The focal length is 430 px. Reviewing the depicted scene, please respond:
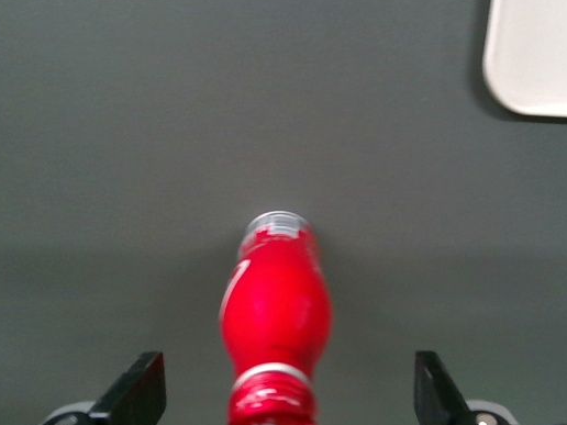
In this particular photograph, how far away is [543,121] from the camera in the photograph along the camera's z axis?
0.282m

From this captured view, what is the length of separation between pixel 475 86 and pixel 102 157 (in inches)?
9.90

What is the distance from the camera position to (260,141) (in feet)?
0.928

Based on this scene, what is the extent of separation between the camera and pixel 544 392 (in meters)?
0.339

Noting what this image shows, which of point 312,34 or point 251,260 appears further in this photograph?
point 312,34

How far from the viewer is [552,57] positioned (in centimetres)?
27.0

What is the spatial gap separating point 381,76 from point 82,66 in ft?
0.617

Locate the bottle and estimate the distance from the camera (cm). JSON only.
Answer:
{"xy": [275, 327], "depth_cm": 17.6}

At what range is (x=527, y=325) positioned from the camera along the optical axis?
0.322 m

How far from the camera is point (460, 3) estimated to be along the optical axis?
10.29 inches

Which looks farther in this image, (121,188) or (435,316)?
(435,316)

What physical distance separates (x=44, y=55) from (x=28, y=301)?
16.8 centimetres

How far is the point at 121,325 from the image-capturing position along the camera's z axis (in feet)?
1.032

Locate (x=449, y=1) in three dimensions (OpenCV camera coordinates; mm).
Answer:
(106, -134, 261)

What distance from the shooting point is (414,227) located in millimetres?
300

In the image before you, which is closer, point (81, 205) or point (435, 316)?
point (81, 205)

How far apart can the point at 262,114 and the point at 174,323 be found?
0.164 meters

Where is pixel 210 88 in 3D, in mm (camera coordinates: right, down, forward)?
(-46, -79, 274)
